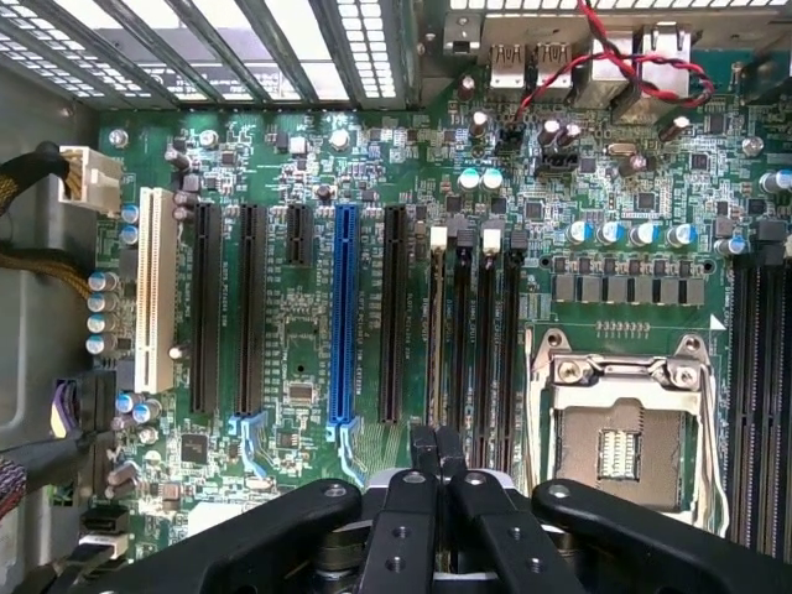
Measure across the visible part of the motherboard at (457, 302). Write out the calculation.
Real size ≈ 27.4 cm
Endpoints: (90, 317), (752, 291)
Apparent size = sqrt((752 - 90)^2 + (317 - 291)^2) = 663 px
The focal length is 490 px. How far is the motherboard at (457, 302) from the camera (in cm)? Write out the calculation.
Distance = focal length * real size / apparent size = 490 * 27.4 / 663 = 20.3 cm
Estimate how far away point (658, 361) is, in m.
0.196
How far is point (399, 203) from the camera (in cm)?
20.7
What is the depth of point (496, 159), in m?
0.204
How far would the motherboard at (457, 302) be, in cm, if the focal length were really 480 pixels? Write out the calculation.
Distance = focal length * real size / apparent size = 480 * 27.4 / 663 = 19.8 cm
